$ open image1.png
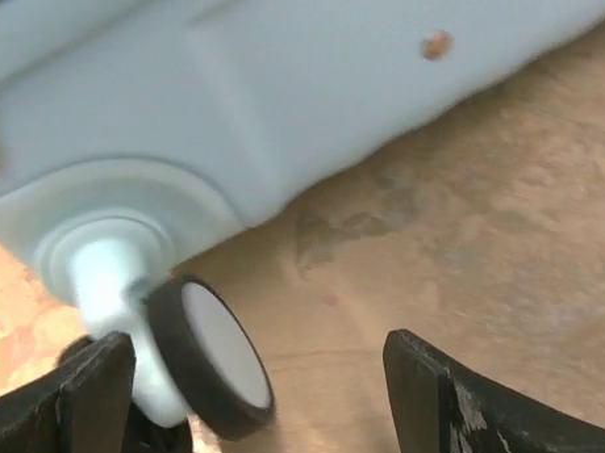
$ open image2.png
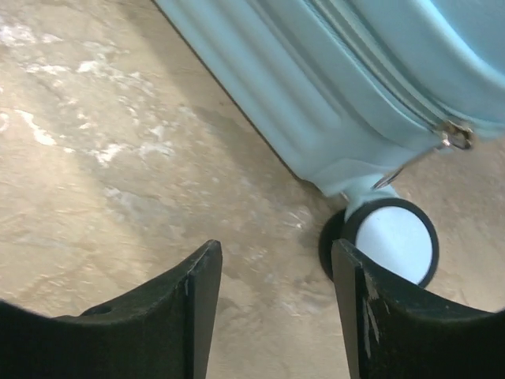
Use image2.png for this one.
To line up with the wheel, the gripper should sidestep right.
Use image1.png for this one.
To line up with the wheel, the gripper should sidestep left.
